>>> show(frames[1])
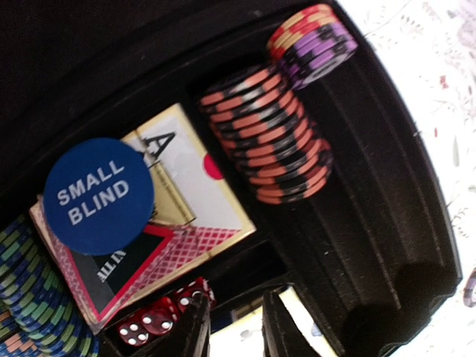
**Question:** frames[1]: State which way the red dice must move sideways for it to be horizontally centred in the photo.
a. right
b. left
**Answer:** a. right

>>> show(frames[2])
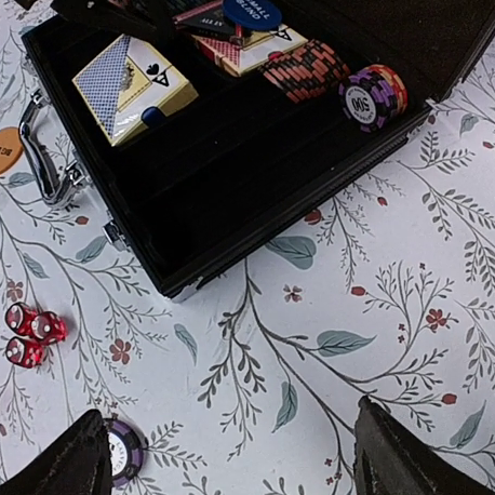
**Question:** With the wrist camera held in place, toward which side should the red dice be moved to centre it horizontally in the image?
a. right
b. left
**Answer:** a. right

